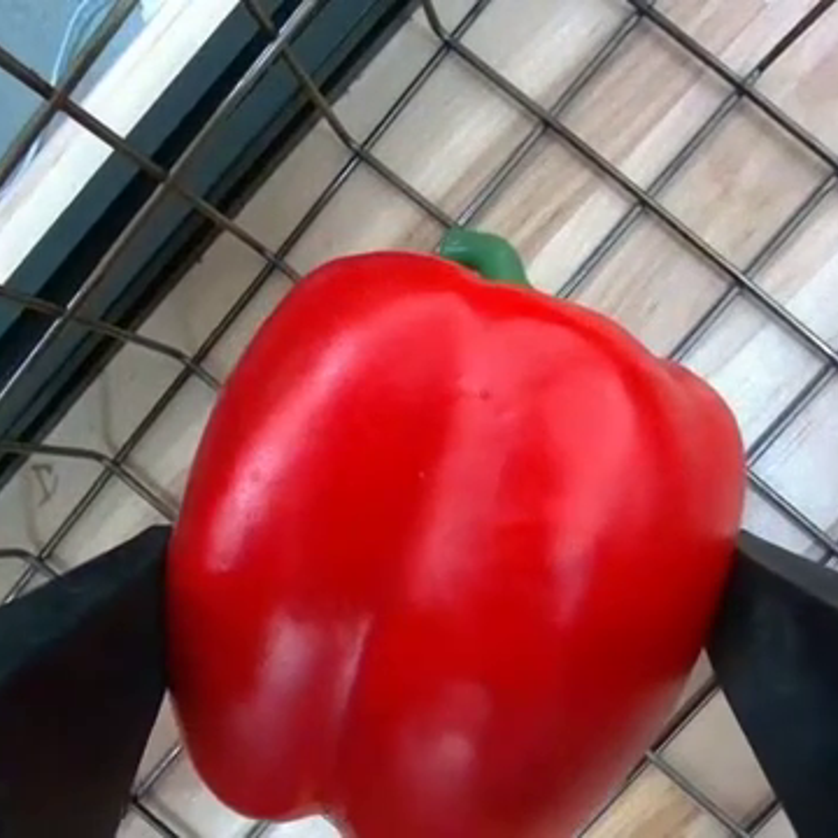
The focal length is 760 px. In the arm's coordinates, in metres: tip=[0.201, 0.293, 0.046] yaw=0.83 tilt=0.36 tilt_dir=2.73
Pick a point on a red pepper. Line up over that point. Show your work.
Red pepper: at (455, 531)
Where the gripper would land: (441, 557)
Gap right in the image ≈ 0.002 m
Gap up in the image ≈ 0.008 m
Image right, in the arm's axes = (cos(yaw), sin(yaw)) = (cos(0.83), sin(0.83)) = (0.675, 0.738)
Image up, in the arm's axes = (-sin(yaw), cos(yaw)) = (-0.738, 0.675)
Move = gap right × image right + gap up × image up = 0.002 × (0.675, 0.738) + 0.008 × (-0.738, 0.675) = (-0.005, 0.007) m
New position = tip + move = (0.201, 0.293) + (-0.005, 0.007) = (0.196, 0.300) m
Length of the move = √((-0.005)² + 0.007²) = 0.009 m
Lined up to begin with (within 0.02 m)? 0.009 < 0.02, so yes
